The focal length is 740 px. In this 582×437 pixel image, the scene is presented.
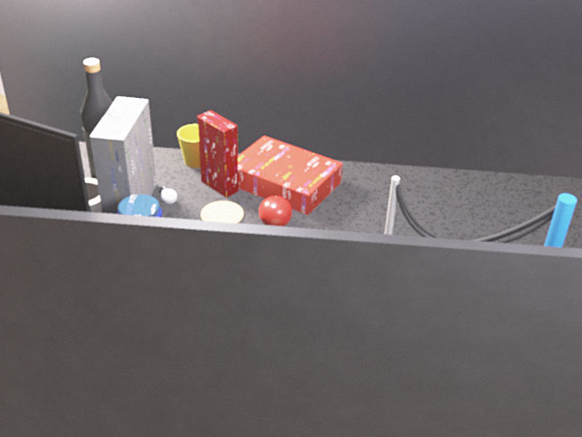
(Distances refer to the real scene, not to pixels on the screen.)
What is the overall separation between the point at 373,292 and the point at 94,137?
2.286 ft

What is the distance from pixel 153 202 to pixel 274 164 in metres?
0.328

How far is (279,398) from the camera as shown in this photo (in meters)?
1.228

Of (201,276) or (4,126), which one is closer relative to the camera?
(201,276)

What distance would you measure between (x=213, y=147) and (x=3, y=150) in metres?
0.536

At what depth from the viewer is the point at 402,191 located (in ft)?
5.686

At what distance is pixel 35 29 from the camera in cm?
200.8

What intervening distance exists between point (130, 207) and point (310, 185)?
1.302 feet

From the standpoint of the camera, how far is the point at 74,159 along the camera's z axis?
3.698 ft

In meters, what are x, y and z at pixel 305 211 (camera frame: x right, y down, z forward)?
(0.032, -0.016, 1.645)

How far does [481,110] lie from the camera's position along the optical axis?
202.6 cm

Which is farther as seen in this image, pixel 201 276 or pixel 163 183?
pixel 163 183

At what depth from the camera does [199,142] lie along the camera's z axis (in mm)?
1674

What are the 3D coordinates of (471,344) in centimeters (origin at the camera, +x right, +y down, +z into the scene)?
(27.4, 19.1, 111.5)

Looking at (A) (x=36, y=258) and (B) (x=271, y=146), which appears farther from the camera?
(B) (x=271, y=146)

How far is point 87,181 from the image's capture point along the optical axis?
1.646 m

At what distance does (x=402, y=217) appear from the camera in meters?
1.652
